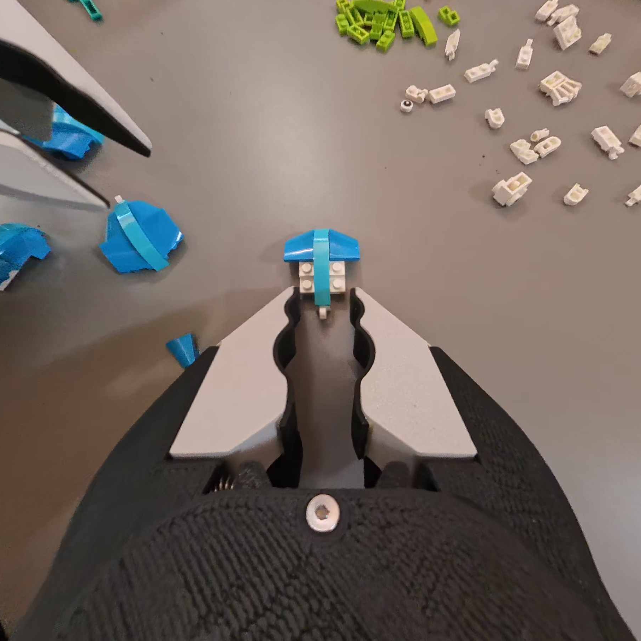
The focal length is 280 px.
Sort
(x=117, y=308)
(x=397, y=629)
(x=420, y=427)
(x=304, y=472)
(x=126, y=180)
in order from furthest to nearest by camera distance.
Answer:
(x=126, y=180) > (x=117, y=308) > (x=304, y=472) > (x=420, y=427) > (x=397, y=629)

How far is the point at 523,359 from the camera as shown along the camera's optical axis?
14.2 centimetres

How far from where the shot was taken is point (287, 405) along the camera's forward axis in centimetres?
7.5

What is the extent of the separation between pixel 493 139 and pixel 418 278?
4.46 inches

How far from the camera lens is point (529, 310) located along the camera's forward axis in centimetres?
14.9

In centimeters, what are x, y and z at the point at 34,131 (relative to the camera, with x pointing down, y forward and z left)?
(-8.9, 13.5, 13.5)

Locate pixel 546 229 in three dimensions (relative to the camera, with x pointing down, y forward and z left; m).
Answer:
(-0.053, 0.162, -0.131)

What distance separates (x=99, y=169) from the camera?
189 millimetres

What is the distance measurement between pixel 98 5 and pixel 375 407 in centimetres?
38.6

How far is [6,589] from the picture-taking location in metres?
0.126

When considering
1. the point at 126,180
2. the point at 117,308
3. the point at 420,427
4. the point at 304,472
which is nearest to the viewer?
the point at 420,427

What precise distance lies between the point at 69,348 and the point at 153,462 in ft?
0.444

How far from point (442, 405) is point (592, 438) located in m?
0.115

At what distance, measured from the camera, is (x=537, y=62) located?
19.8cm

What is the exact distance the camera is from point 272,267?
0.537 feet

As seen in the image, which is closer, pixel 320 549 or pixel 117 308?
pixel 320 549

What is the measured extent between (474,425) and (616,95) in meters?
0.268

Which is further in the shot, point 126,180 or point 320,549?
point 126,180

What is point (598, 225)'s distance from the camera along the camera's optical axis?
161 mm

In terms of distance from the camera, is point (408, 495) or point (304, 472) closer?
point (408, 495)

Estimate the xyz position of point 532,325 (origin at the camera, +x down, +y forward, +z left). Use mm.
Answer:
(3, 147, -111)

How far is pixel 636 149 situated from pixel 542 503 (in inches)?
9.58

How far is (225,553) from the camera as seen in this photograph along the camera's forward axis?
46 millimetres
